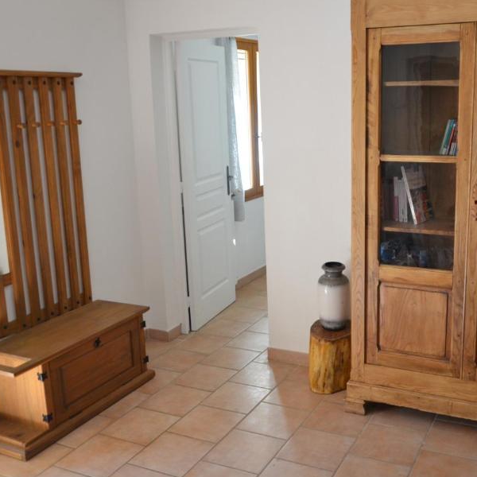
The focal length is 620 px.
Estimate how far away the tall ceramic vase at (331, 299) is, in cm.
352.3
